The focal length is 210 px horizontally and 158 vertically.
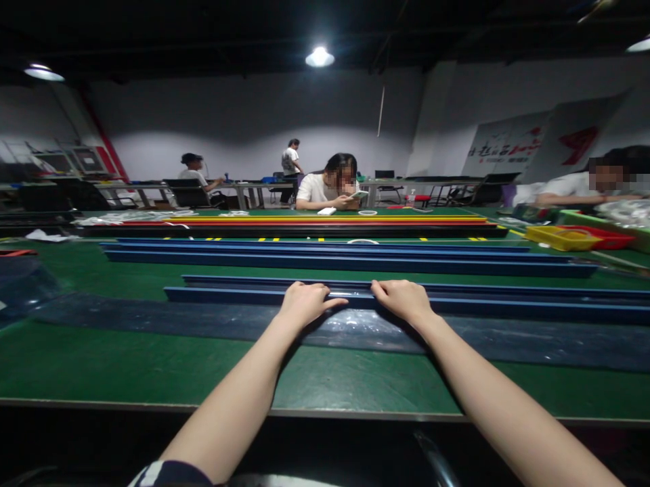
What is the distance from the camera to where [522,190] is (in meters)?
1.791

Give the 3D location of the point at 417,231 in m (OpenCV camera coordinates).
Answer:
(0.364, -0.062, 0.882)

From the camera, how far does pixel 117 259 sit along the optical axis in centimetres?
58.4

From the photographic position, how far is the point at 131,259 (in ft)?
1.909

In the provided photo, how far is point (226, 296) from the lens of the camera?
1.397 feet

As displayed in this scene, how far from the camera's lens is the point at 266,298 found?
0.429 meters

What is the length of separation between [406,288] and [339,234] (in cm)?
51.5

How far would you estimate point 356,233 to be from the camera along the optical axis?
2.805ft

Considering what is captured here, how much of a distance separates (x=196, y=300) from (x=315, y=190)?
1.266 m

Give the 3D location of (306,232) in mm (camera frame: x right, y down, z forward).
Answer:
(-75, -57, 853)

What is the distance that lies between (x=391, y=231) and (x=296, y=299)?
64.7cm

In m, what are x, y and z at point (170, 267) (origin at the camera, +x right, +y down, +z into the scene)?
(-0.412, 0.086, 0.545)

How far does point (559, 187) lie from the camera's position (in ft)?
4.767

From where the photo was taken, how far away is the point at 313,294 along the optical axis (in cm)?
34.9

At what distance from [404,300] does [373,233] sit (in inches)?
21.36

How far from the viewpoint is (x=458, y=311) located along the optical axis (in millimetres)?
389
